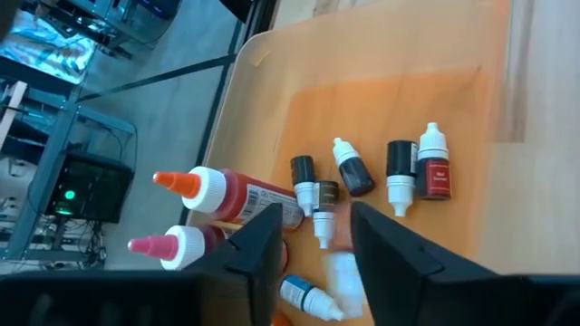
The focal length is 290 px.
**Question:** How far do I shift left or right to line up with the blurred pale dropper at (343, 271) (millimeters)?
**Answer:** Close to 25 millimeters to the right.

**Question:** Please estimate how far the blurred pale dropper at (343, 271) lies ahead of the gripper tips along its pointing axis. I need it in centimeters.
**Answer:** Still 7.0 centimeters.

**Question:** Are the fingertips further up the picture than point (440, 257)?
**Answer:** Yes.

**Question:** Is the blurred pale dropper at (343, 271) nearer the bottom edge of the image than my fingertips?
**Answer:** Yes.

